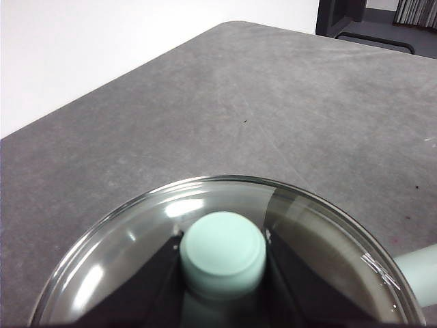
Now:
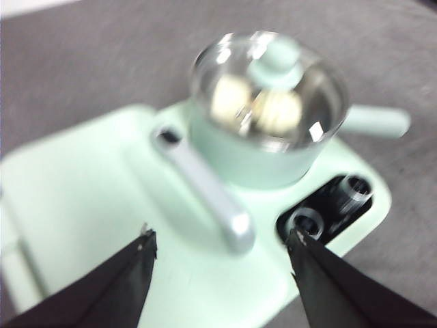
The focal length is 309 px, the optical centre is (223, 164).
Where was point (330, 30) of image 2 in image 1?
[283, 105]
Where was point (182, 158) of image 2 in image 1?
out of view
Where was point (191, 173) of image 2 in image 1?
out of view
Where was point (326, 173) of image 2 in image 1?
out of view
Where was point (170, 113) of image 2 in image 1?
out of view
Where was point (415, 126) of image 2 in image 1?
out of view
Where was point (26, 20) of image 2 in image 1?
out of view
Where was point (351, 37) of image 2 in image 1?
[310, 105]
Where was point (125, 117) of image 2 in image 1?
out of view
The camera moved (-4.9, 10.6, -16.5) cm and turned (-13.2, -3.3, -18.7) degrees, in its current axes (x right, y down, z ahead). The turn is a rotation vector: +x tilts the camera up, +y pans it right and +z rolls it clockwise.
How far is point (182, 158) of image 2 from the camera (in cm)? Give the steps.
Same point in image 1: out of view, so can't triangulate
Depth ~ 27.1 cm
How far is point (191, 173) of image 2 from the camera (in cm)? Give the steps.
Same point in image 1: out of view, so can't triangulate
Depth ~ 26.5 cm
